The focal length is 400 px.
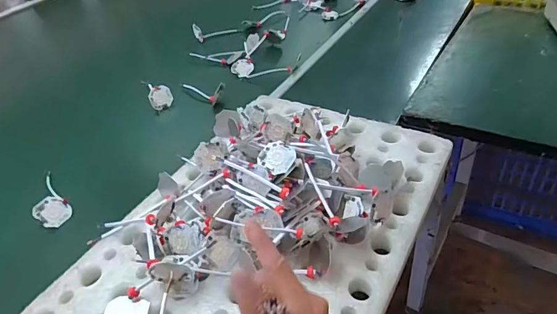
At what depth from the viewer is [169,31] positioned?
236.3cm

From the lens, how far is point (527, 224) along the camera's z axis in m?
1.383

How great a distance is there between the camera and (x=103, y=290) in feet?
1.602

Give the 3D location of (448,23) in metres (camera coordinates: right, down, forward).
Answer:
(0.455, -0.357, 1.080)

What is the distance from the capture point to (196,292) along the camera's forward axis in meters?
0.475

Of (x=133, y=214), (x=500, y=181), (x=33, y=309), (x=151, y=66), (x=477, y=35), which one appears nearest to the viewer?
(x=33, y=309)

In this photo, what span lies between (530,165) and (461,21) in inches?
21.54

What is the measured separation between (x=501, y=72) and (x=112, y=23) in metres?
1.938

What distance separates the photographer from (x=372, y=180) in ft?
1.870

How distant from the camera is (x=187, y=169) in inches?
25.88

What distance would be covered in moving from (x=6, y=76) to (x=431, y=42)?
1764 millimetres

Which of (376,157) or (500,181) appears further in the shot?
(500,181)

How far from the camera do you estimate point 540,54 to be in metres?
0.884

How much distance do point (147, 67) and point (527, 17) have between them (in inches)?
77.61

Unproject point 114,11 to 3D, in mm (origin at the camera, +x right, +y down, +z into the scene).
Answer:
(-859, -762, 2117)

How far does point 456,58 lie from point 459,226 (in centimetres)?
54.1

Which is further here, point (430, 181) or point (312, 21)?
point (312, 21)

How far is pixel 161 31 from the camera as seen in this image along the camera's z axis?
234.1cm

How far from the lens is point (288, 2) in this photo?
1335 millimetres

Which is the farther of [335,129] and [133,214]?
[335,129]

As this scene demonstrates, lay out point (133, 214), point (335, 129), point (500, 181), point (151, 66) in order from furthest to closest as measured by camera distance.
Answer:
1. point (151, 66)
2. point (500, 181)
3. point (335, 129)
4. point (133, 214)

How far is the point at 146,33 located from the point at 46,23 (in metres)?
0.546

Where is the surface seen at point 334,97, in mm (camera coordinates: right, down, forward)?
(116, -122, 836)
